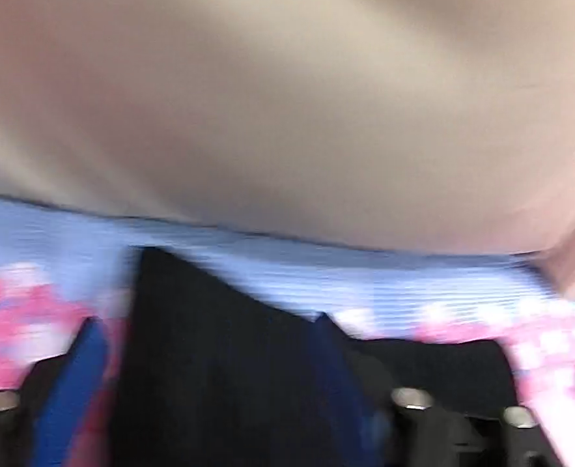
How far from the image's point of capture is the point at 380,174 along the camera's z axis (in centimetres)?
28.5

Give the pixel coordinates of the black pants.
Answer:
(208, 443)

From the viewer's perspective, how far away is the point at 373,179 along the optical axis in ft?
0.949

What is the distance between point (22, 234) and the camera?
0.954ft

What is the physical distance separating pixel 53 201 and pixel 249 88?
0.228 metres

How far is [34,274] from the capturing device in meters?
0.269

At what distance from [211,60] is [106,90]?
6.7 centimetres

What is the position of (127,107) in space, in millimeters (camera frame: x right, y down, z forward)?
(-94, -76, 216)

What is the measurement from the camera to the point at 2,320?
9.01 inches

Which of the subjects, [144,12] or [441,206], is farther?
[441,206]

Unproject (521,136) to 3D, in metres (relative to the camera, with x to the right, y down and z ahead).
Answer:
(0.198, -0.075, 0.284)

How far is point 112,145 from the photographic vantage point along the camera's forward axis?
0.250 m

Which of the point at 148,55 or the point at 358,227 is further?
the point at 358,227

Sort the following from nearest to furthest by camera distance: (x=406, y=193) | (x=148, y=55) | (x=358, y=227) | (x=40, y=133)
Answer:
(x=148, y=55), (x=40, y=133), (x=406, y=193), (x=358, y=227)

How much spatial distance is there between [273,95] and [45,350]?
224 millimetres

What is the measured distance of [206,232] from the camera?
14.82 inches

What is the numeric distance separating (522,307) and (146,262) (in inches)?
19.08

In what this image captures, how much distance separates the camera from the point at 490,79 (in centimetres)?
23.5
